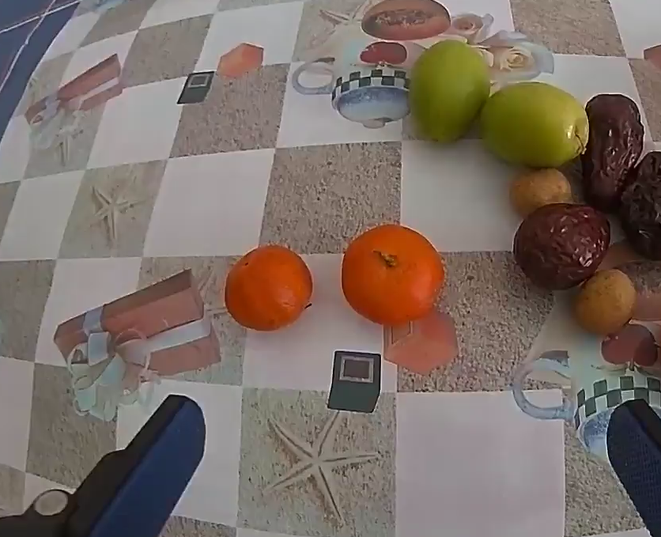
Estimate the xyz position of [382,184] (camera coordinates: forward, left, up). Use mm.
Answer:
(227, -24, 40)

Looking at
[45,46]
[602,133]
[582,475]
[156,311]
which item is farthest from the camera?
[45,46]

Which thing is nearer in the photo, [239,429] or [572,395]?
[572,395]

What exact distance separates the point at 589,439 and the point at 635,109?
0.15 metres

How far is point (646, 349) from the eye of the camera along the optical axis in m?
0.17

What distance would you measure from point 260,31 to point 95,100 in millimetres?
128

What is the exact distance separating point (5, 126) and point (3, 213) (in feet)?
0.32

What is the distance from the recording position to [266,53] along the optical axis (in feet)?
0.92

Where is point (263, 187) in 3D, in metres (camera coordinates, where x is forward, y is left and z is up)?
(0.242, 0.034, 0.040)

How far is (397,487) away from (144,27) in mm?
352

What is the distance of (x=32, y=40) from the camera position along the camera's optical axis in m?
0.38

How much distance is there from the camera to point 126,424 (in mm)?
211

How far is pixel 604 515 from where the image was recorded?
15.0 cm

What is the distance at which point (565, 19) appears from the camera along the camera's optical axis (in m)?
0.24

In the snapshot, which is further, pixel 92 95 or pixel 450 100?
pixel 92 95

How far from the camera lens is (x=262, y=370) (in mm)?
206

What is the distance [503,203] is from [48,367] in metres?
0.25

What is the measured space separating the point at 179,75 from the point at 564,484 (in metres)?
0.31

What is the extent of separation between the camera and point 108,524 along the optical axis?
69 millimetres

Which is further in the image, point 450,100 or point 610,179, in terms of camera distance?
point 450,100

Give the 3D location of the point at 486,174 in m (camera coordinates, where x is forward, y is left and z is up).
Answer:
(0.217, -0.073, 0.044)

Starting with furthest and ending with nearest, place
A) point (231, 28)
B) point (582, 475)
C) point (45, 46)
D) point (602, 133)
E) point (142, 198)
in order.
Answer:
point (45, 46) > point (231, 28) > point (142, 198) > point (602, 133) > point (582, 475)

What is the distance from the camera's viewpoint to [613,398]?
6.55 inches
